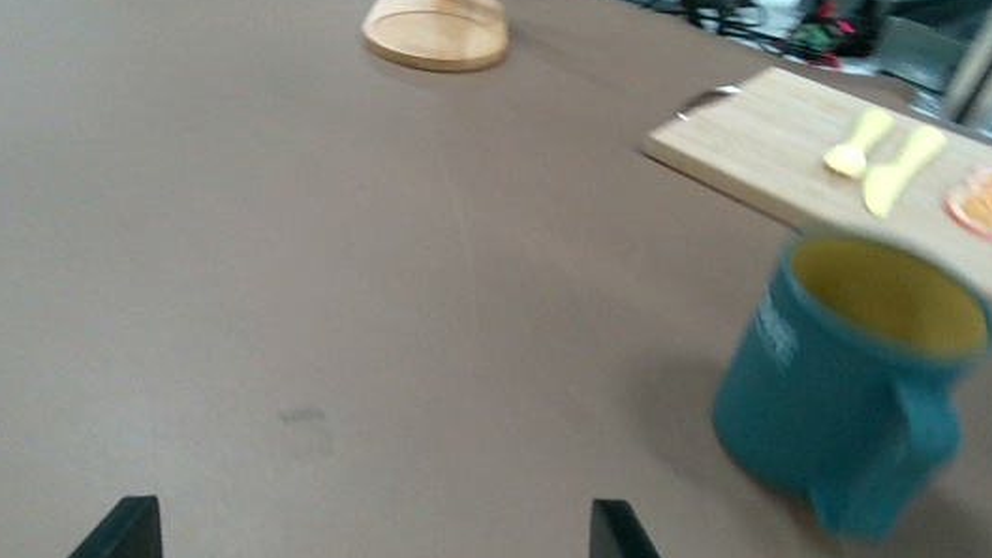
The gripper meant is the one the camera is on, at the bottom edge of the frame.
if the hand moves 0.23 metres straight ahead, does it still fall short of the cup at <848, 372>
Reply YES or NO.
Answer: NO
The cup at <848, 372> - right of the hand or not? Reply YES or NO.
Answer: YES
